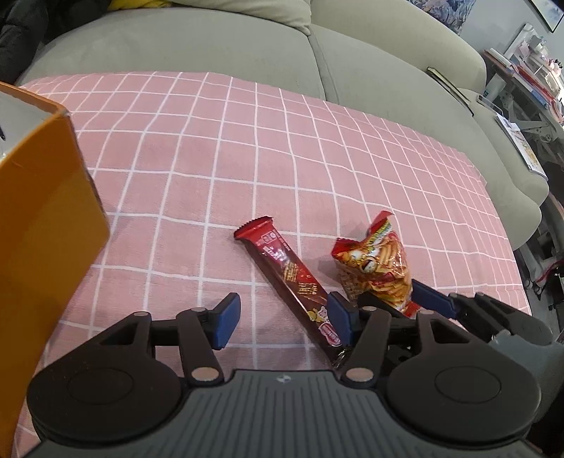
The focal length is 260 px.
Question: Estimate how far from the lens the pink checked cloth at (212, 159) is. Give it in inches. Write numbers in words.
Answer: Nine inches.

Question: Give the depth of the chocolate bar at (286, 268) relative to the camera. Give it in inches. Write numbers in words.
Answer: Seven inches.

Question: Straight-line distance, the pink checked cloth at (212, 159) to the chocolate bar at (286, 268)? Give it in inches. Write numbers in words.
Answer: Five inches.

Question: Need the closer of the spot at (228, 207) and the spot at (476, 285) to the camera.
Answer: The spot at (228, 207).

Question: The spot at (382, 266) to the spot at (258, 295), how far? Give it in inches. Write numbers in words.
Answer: Four inches.

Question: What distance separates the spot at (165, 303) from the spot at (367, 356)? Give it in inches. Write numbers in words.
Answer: Six inches.

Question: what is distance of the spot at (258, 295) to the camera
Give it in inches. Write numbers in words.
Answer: Seven inches.

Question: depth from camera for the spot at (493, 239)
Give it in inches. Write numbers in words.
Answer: Thirteen inches.

